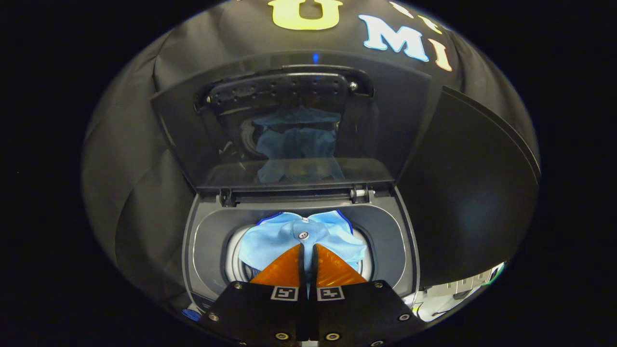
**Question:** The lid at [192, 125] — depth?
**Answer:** 166 millimetres

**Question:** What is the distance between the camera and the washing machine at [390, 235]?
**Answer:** 230 millimetres

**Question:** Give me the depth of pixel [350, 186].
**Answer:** 273 millimetres

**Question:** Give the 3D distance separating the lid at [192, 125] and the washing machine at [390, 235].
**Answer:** 371 millimetres

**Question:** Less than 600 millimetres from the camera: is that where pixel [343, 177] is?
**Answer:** Yep

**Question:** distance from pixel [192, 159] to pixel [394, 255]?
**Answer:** 397 millimetres

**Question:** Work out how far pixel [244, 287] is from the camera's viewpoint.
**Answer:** 61 millimetres

